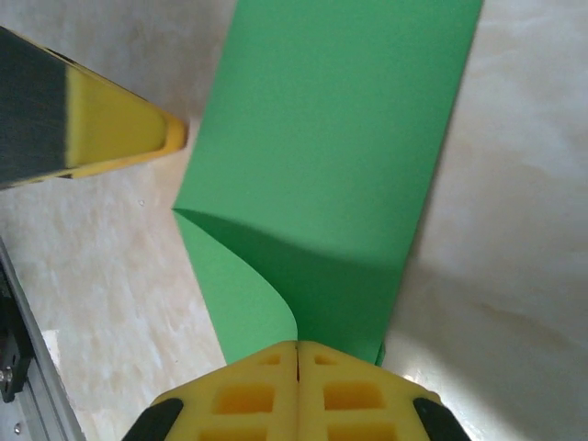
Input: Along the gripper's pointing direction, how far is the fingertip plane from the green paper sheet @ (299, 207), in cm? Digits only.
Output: 6.0
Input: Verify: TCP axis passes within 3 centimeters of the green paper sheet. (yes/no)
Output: Yes
